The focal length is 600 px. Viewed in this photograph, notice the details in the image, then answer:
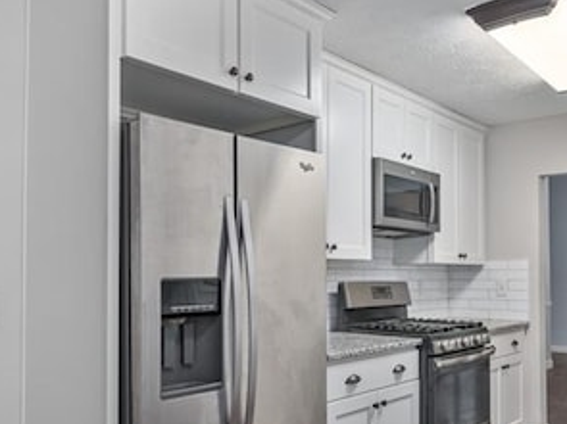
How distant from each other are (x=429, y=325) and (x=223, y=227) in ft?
6.82

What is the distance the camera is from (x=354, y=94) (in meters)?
3.47

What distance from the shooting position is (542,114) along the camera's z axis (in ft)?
14.6

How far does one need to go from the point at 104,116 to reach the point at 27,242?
654 millimetres

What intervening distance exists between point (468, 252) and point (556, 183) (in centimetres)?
537

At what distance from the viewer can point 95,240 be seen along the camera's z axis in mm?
1904

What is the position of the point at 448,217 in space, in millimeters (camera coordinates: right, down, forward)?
(1166, 52, 4265)

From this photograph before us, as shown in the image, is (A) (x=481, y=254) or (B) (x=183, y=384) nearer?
(B) (x=183, y=384)

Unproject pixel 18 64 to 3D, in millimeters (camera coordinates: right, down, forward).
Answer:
(-992, -544, 2317)

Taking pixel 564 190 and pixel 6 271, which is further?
pixel 564 190

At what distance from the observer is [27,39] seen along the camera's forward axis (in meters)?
2.34

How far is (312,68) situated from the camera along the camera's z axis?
2.69 metres

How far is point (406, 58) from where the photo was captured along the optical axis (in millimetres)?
3364

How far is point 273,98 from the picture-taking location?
249 centimetres

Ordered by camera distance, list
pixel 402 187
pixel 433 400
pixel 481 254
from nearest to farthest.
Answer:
pixel 433 400
pixel 402 187
pixel 481 254

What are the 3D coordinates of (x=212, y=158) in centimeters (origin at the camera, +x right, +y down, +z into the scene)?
(-24, -17, 205)

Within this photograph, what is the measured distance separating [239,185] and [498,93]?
8.03 ft

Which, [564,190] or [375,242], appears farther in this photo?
[564,190]

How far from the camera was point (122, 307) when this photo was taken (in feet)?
6.14

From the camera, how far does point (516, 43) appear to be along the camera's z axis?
291 centimetres

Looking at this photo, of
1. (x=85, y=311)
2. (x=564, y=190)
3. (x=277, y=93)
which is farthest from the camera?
(x=564, y=190)

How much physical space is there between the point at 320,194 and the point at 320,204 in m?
0.04

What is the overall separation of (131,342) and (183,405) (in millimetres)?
274
